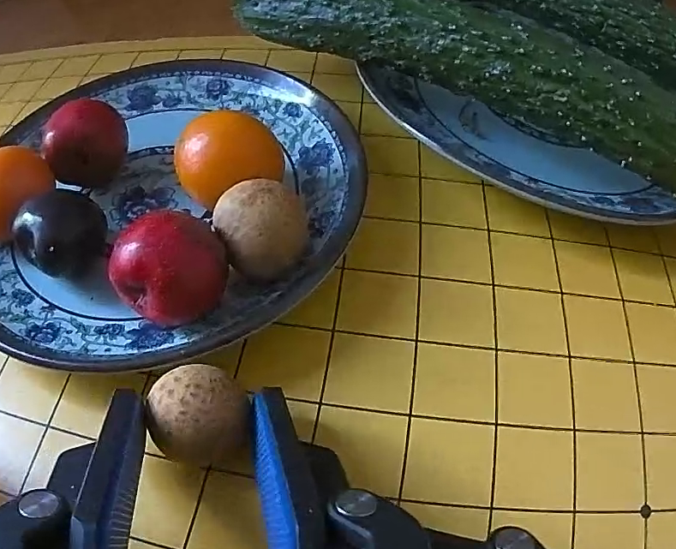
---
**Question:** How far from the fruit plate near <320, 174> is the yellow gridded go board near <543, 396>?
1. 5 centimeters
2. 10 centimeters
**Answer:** 2

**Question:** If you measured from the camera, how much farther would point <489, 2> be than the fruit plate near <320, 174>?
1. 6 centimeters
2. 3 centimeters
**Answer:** 1

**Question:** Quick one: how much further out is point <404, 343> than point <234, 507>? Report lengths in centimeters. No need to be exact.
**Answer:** 3 centimeters

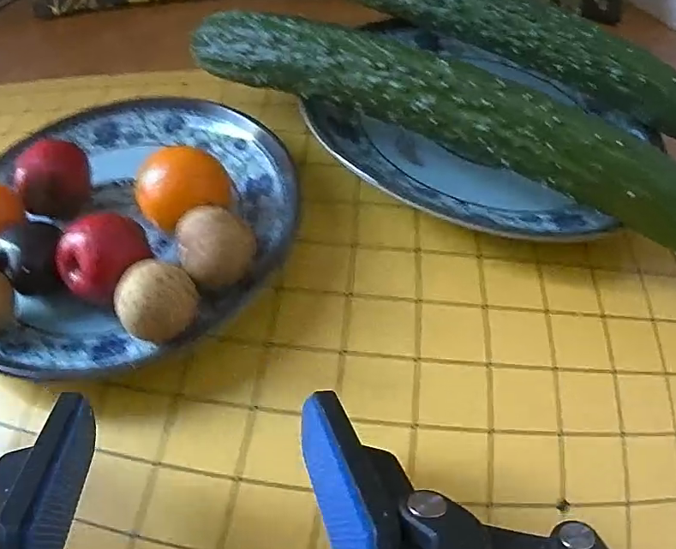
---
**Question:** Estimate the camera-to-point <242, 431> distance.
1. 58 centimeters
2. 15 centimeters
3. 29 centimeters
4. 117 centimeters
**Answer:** 2

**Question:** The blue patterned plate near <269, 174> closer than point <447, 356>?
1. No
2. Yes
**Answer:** 1

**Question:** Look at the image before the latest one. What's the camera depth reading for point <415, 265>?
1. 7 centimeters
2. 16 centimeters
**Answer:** 2

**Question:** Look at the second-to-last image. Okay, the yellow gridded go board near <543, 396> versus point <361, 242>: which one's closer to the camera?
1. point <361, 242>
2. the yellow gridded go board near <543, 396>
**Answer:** 2

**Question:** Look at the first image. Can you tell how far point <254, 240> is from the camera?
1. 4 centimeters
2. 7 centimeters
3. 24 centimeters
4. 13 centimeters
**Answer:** 4

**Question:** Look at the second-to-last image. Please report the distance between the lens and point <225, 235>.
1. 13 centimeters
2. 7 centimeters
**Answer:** 1

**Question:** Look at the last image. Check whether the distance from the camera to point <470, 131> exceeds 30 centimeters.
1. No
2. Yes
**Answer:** 1

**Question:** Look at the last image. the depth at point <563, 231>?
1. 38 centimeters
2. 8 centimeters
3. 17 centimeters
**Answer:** 3

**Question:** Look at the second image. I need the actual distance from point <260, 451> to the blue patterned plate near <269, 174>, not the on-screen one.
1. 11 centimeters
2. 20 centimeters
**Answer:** 1

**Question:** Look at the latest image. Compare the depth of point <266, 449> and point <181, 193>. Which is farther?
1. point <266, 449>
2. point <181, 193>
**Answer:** 2

